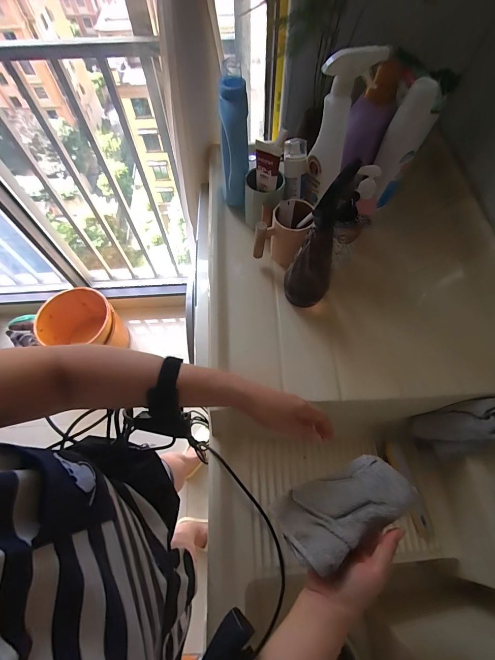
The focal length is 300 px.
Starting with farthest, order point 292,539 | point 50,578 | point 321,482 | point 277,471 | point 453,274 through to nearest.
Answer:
point 453,274 → point 277,471 → point 321,482 → point 292,539 → point 50,578

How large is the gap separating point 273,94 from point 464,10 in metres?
0.383

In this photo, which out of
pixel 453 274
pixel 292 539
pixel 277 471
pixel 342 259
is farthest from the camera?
pixel 453 274

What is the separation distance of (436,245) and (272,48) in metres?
0.569

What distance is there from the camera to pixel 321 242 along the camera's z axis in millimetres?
456

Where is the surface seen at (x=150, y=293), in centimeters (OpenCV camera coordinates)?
(-49.3, -18.5, 153.4)

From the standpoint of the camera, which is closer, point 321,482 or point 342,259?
point 321,482

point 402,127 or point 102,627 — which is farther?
point 402,127

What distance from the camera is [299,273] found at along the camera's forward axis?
0.517 m

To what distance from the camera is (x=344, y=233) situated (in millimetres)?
529

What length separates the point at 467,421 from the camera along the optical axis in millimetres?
516

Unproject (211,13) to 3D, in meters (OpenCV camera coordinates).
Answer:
(-0.071, -0.615, 0.585)

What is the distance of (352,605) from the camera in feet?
1.059

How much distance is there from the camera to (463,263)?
637mm

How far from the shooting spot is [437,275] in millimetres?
663

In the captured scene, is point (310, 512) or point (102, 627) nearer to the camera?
point (102, 627)

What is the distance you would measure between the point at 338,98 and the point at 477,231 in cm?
40.2

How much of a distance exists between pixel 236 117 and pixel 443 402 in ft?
2.090

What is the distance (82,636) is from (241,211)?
2.256 ft

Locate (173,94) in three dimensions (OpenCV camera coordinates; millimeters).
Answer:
(-186, -592, 759)

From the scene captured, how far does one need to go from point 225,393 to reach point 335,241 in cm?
35.2

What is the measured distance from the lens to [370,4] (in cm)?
50.2

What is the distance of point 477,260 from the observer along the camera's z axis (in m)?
0.621
